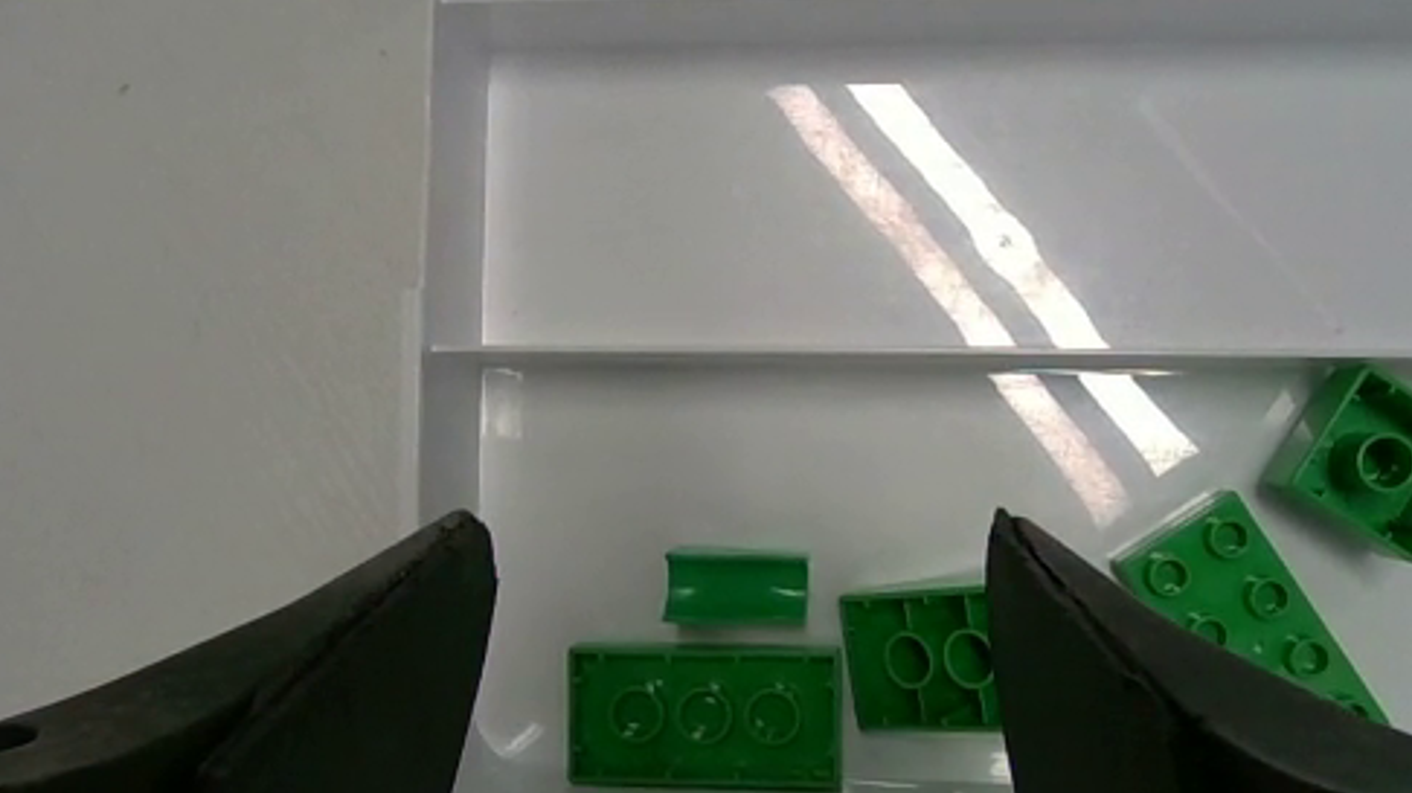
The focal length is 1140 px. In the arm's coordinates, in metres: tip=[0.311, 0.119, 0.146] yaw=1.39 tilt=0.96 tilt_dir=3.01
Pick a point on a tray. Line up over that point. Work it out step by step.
Tray: at (1015, 196)
Spot straight below the gripper: (795, 518)
Gap right in the image ≈ 0.053 m
Gap up in the image ≈ 0.078 m
Image right, in the arm's axes = (cos(yaw), sin(yaw)) = (cos(1.39), sin(1.39)) = (0.180, 0.984)
Image up, in the arm's axes = (-sin(yaw), cos(yaw)) = (-0.984, 0.180)
Move = gap right × image right + gap up × image up = 0.053 × (0.180, 0.984) + 0.078 × (-0.984, 0.180) = (-0.067, 0.066) m
Goal = tip + move = (0.311, 0.119) + (-0.067, 0.066) = (0.244, 0.185) m
Length of the move = √((-0.067)² + 0.066²) = 0.094 m
Lined up before the move (within 0.02 m)? 0.094 ≥ 0.02, so no
